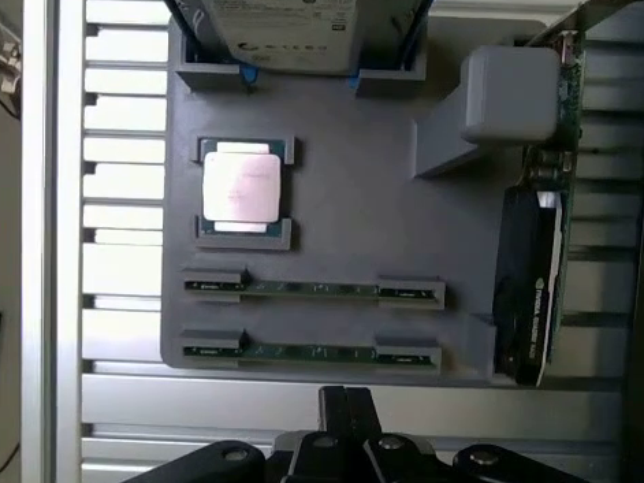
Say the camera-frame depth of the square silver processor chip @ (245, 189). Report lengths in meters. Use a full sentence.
In this image, the depth of the square silver processor chip @ (245, 189) is roughly 0.297 m.
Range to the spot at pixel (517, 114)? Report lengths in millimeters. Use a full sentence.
Measured from the camera, the spot at pixel (517, 114) is 172 mm away.
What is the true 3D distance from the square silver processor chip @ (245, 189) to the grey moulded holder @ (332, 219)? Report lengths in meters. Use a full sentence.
In the real scene, the square silver processor chip @ (245, 189) and the grey moulded holder @ (332, 219) are separated by 0.053 m, point to point.
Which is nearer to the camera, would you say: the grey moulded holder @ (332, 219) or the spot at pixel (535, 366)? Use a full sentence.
In the comparison between the grey moulded holder @ (332, 219) and the spot at pixel (535, 366), the closer to the camera is the spot at pixel (535, 366).
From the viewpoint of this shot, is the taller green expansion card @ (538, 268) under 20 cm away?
no
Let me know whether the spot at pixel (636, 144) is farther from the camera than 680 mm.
no
